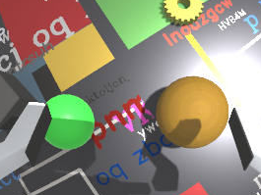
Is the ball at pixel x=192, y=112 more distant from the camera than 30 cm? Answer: No.
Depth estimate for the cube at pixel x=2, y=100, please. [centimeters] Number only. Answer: 15.6
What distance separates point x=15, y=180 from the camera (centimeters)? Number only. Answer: 18.3
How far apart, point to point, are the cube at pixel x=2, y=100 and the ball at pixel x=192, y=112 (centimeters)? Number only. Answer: 13.1
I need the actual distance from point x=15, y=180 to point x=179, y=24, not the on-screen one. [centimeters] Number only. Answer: 19.6
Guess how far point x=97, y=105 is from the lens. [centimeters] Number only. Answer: 18.5
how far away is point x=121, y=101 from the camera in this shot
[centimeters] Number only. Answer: 18.4
